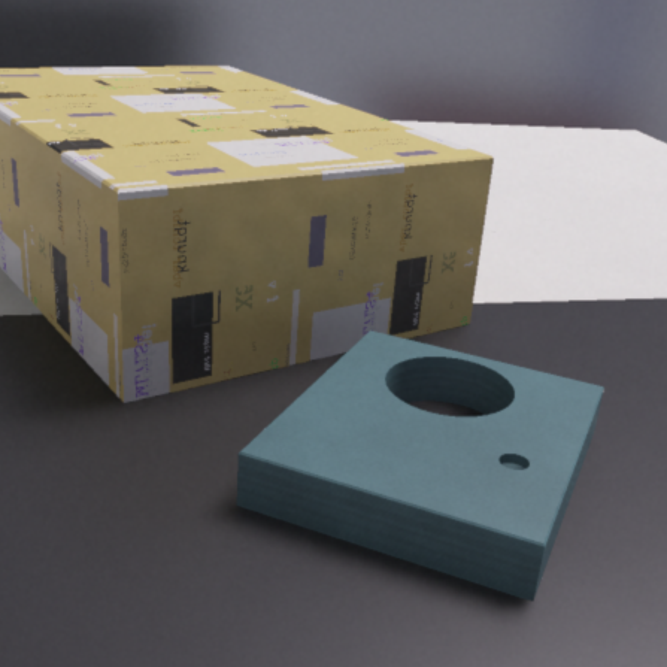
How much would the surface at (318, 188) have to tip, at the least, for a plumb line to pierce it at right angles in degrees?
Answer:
90
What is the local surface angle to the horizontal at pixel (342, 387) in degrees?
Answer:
0
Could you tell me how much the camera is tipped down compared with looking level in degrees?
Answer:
24
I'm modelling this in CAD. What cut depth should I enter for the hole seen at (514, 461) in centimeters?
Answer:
0.3
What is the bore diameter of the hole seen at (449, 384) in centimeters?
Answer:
3.9
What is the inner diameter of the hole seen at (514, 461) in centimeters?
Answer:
0.8
